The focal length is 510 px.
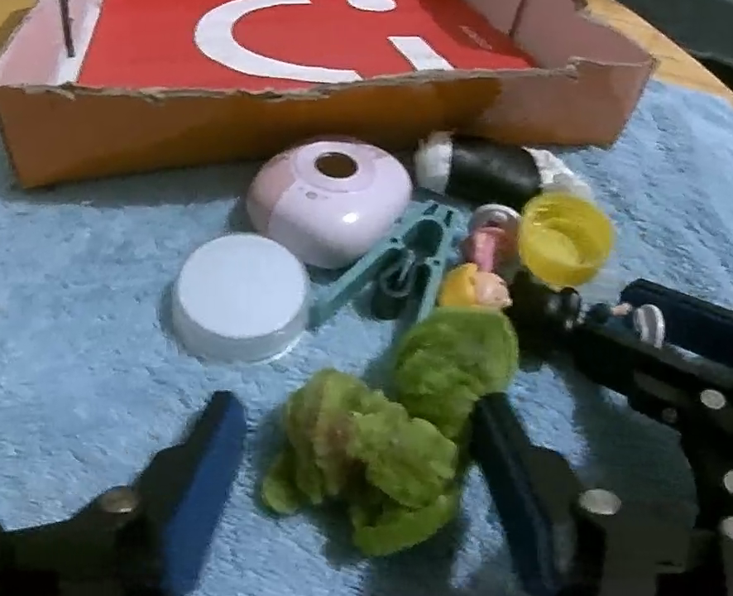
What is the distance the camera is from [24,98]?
0.123 meters

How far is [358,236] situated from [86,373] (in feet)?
0.285

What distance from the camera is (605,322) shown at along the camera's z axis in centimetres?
14.8

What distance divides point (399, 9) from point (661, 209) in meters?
0.211

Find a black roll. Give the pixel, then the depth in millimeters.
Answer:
(491, 169), 176 millimeters

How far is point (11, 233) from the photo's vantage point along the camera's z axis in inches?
5.60

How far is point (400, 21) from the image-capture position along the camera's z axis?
28.7cm

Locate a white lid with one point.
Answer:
[242, 305]

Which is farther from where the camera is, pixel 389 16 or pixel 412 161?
pixel 389 16

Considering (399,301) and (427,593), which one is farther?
(399,301)

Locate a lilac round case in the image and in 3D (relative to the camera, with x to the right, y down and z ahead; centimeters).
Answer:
(329, 202), at (-1.1, -2.8, 14.5)

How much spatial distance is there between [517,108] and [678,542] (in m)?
0.164

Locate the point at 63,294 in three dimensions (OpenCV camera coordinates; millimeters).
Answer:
(-91, 0, 133)

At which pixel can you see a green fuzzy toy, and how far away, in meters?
(383, 446), 0.102 meters

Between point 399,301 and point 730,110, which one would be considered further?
point 730,110

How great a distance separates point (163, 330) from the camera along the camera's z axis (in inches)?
5.27

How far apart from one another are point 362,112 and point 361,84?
0.018 m

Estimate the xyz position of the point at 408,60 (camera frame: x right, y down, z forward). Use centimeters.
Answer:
(2.3, -12.7, 24.9)

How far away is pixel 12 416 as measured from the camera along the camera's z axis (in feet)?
0.355

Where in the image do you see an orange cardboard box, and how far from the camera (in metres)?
(325, 115), 0.157 metres

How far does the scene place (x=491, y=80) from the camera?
155 mm

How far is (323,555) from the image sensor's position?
0.107 meters
